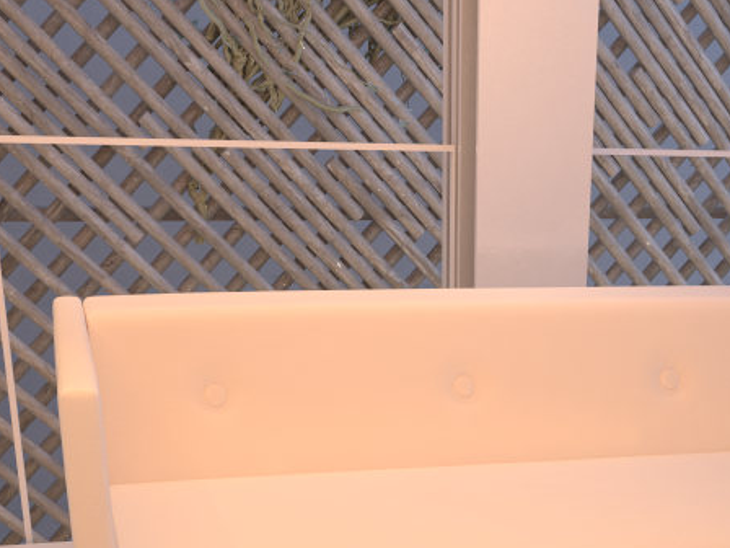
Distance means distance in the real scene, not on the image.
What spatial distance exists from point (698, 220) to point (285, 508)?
2717 millimetres

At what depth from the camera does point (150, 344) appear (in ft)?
4.26

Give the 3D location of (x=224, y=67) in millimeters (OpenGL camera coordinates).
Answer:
(-295, 416, -3220)

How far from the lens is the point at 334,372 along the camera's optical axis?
133 cm

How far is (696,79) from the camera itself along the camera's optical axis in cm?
360

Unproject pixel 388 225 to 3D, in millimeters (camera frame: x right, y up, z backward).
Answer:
(60, 102, -3373)

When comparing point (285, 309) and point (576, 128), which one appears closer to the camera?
point (285, 309)

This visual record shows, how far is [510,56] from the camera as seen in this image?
1734 millimetres

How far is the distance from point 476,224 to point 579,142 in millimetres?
162

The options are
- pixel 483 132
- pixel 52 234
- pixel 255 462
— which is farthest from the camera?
pixel 52 234

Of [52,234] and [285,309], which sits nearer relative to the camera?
[285,309]

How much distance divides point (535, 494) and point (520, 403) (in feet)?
0.66

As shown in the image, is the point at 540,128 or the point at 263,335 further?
the point at 540,128

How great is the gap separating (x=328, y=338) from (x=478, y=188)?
0.47 metres

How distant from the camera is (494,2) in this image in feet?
5.66

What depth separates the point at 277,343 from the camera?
1322 mm

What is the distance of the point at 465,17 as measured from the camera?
70.8 inches

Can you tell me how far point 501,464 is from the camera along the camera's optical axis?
1312mm

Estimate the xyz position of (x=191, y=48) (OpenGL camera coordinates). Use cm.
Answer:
(-37, 46, -326)

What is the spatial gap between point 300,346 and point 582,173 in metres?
0.59

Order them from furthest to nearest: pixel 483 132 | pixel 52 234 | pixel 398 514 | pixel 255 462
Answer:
pixel 52 234 → pixel 483 132 → pixel 255 462 → pixel 398 514

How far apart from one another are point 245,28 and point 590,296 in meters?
1.94

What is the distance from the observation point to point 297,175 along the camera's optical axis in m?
3.29
